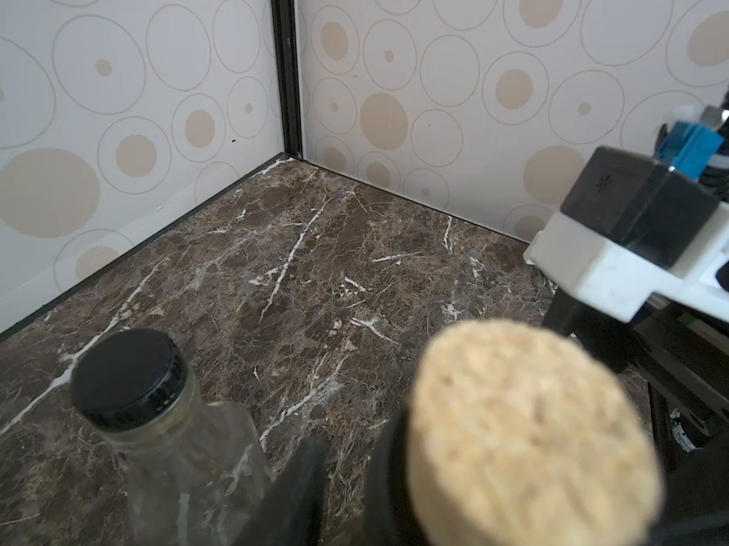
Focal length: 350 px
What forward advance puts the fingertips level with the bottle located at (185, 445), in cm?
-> 2.3 centimeters
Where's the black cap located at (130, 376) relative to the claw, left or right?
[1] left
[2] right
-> 1
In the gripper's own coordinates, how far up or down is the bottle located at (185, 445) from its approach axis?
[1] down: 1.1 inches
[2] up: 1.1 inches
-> 1
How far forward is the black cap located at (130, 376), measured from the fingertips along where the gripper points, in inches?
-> 0.7 inches
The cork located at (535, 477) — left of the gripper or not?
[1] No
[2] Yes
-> 1
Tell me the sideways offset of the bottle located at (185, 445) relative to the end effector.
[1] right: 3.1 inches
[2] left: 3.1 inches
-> 2
